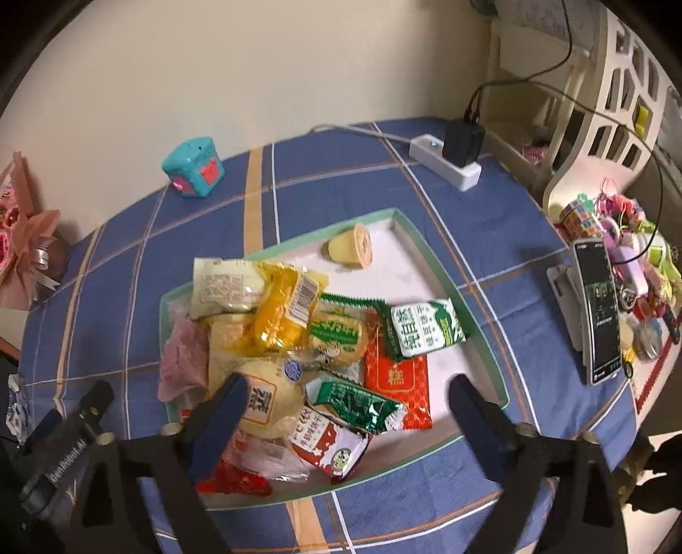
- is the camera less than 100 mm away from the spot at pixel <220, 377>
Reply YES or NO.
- NO.
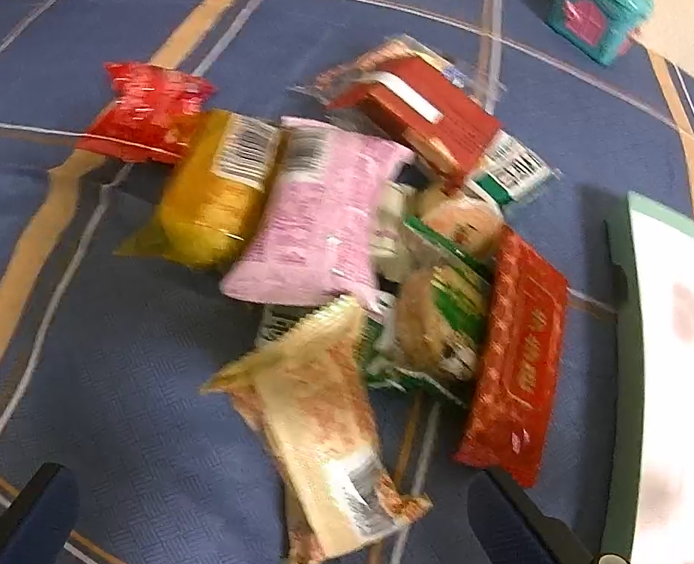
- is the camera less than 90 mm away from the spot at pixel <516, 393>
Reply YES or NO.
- NO.
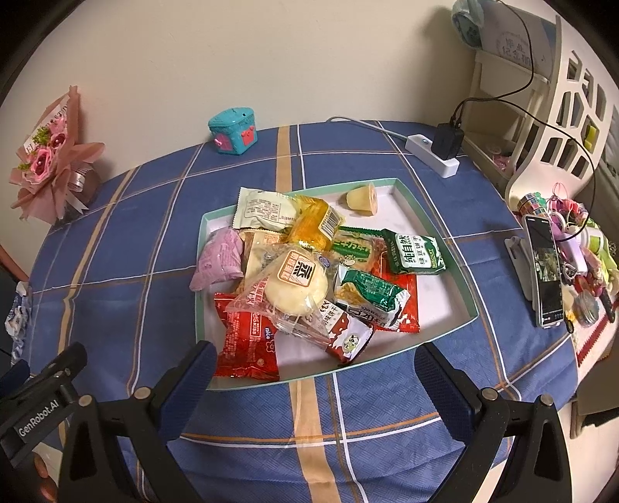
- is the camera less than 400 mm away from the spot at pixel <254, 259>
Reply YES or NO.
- YES.
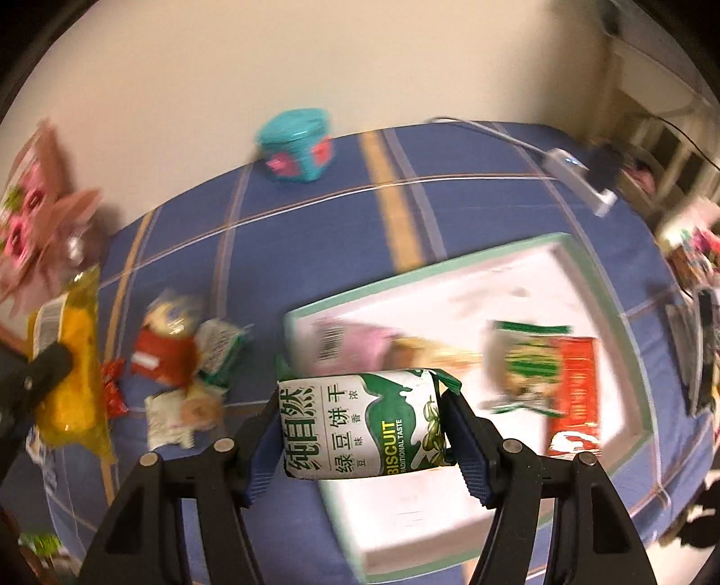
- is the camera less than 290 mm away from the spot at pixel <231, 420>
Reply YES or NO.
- YES.
